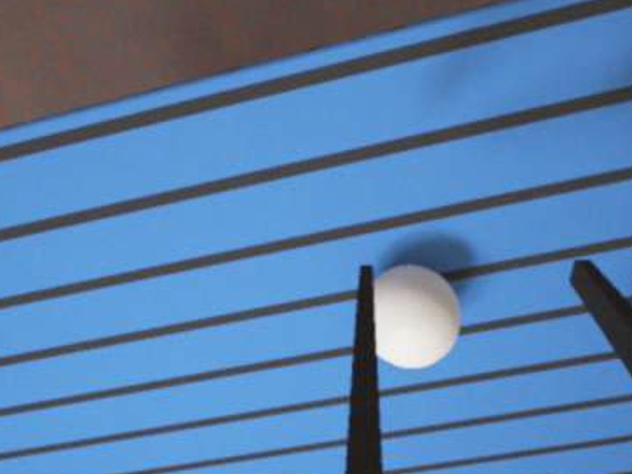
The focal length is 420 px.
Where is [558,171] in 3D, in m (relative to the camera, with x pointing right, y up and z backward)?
(0.162, 0.045, -0.255)

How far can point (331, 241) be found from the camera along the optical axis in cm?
30.2

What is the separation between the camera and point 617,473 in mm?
392

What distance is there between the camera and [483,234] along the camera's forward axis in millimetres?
284

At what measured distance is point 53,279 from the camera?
1.137 feet

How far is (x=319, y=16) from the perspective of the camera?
0.995 metres

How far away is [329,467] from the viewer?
1.399 ft

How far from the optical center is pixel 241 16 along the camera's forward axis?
1021 mm

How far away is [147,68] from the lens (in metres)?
1.117

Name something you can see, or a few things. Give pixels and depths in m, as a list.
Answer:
- ball (415, 316): 0.252 m

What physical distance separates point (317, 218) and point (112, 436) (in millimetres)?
301

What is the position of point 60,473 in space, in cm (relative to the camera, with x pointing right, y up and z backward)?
(-24.0, -22.4, -46.7)
